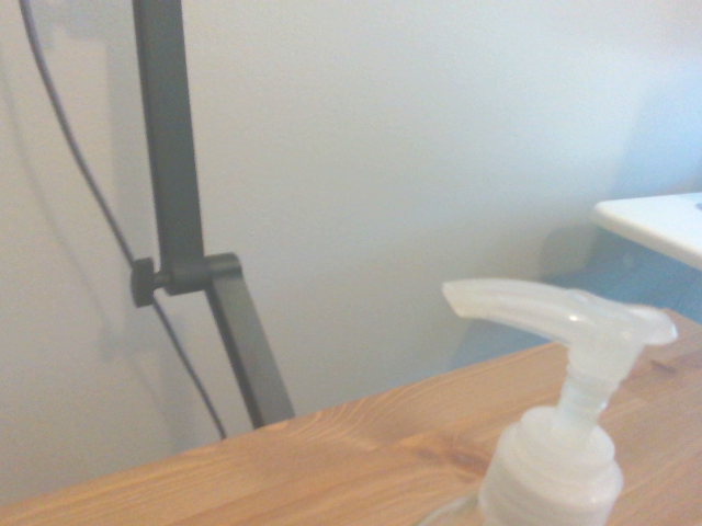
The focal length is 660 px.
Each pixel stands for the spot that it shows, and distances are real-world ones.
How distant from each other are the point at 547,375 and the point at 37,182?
1.385 ft

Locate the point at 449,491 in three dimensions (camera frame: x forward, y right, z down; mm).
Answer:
(348, 53, 116)

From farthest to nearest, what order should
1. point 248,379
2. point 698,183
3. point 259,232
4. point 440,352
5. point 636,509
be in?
point 698,183, point 440,352, point 259,232, point 248,379, point 636,509

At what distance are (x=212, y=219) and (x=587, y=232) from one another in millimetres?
672

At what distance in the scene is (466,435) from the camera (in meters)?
0.398

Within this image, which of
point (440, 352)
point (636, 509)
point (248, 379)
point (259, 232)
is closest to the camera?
point (636, 509)

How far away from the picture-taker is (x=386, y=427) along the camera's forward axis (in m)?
0.390

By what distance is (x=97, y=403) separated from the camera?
65.7cm

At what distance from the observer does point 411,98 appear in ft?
2.395

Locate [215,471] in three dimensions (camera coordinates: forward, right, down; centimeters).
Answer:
(33.2, -6.6, 10.0)

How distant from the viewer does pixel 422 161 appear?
2.565 ft

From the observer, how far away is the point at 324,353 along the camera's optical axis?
82.3cm

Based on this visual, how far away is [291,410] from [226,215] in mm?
262

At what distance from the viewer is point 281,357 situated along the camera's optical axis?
782 mm

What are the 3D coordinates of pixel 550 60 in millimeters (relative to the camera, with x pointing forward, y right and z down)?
(842, 255, -265)

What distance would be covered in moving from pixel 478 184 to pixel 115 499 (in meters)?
0.658

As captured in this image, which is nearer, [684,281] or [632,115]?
[632,115]

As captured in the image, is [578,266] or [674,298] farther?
[674,298]

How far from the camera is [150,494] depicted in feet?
1.017

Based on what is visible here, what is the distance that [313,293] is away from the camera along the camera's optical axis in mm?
767

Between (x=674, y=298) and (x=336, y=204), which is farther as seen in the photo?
(x=674, y=298)

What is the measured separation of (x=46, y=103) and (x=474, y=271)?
0.603 meters

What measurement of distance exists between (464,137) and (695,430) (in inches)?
17.91
